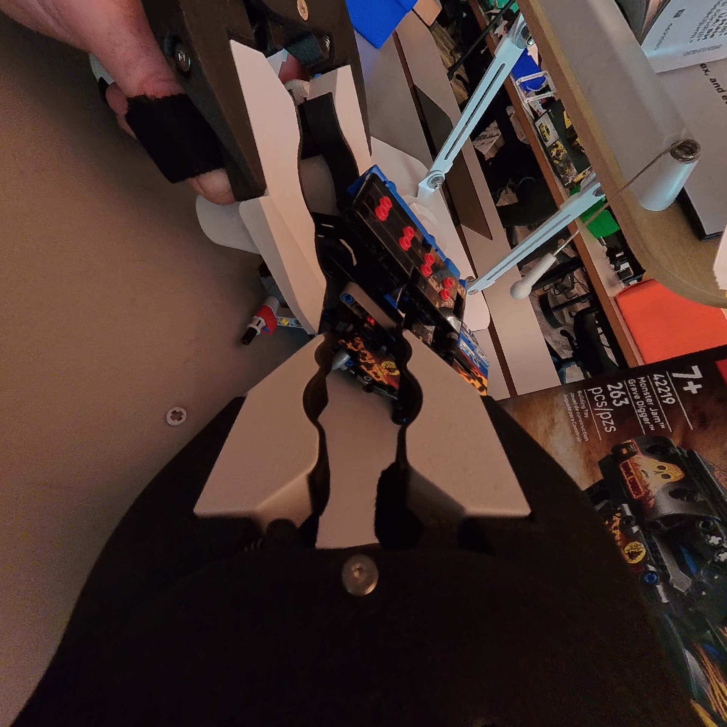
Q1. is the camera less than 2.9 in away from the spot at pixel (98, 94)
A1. Nope

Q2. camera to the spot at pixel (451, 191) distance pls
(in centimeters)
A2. 43.0 cm

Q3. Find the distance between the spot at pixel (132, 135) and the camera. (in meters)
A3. 0.149 m

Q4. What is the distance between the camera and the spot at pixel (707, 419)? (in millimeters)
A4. 146 mm

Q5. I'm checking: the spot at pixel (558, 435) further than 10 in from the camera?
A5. Nope

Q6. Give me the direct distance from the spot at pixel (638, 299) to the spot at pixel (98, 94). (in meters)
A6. 1.734 m

